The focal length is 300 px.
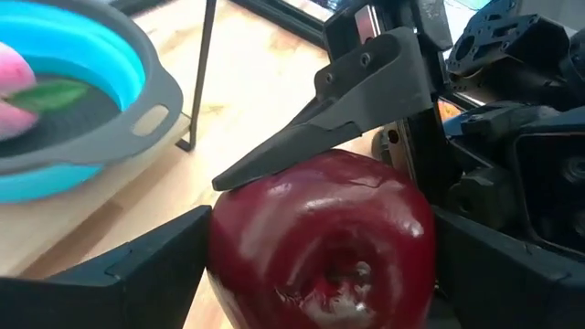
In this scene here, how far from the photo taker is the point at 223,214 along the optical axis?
0.095 metres

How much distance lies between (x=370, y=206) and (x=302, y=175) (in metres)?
0.023

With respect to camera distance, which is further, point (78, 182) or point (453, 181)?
point (78, 182)

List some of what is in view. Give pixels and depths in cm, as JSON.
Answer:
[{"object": "glossy red apple", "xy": [325, 242], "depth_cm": 8.2}]

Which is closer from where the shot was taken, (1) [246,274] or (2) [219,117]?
(1) [246,274]

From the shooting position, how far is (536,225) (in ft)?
0.363

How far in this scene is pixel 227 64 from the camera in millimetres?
434

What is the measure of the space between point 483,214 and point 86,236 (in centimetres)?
28.5

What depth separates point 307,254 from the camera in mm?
81

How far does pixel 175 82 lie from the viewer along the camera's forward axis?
20.4 centimetres

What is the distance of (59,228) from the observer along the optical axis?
0.205 m

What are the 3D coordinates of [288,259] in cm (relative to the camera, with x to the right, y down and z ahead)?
(-0.2, 2.5, 8.1)

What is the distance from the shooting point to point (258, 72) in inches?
17.47

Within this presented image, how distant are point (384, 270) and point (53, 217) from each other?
0.764 ft

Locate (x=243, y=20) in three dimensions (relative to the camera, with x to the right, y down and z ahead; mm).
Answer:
(-90, -259, 517)

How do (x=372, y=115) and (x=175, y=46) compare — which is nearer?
(x=372, y=115)

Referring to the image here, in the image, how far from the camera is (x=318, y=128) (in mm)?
100

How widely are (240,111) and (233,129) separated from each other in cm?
3.3
